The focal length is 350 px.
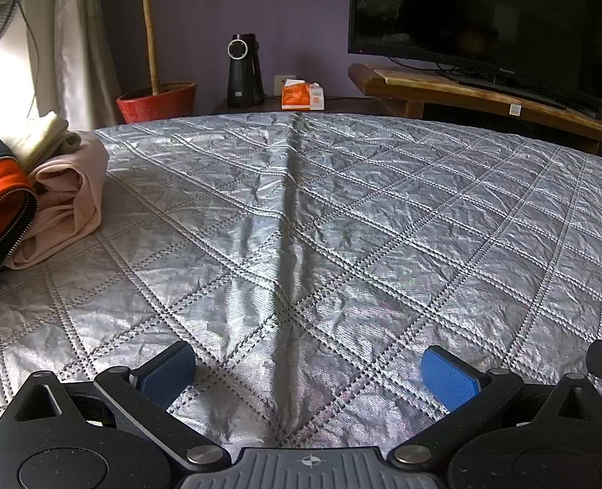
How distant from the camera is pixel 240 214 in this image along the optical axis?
25.9cm

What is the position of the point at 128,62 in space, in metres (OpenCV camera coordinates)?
(-0.659, -0.704, 1.097)

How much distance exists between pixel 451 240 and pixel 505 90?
3.346 feet

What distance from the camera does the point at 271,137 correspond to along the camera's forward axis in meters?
0.399

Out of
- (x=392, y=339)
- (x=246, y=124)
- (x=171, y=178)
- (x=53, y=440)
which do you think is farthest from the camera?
(x=246, y=124)

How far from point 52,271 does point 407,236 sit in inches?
9.94

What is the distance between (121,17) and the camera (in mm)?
997

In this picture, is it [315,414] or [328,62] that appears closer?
[315,414]

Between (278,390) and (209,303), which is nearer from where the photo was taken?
(278,390)

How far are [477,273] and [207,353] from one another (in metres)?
0.165

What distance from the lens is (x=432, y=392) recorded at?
0.126 m

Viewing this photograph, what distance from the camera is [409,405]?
13.0cm

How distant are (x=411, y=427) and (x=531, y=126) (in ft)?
3.833

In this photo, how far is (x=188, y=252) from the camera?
0.218m

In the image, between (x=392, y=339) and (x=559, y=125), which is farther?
(x=559, y=125)

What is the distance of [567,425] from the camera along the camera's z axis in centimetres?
5.1

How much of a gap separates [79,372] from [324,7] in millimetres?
1355

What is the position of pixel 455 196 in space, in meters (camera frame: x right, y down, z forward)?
(0.136, -0.044, 0.288)

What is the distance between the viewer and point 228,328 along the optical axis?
165 mm

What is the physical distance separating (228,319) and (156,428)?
104 mm

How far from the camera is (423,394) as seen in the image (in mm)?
134

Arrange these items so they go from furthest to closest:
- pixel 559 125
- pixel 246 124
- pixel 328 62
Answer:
pixel 328 62, pixel 559 125, pixel 246 124

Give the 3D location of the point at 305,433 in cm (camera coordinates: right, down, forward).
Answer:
(0.1, 7.2, 12.1)
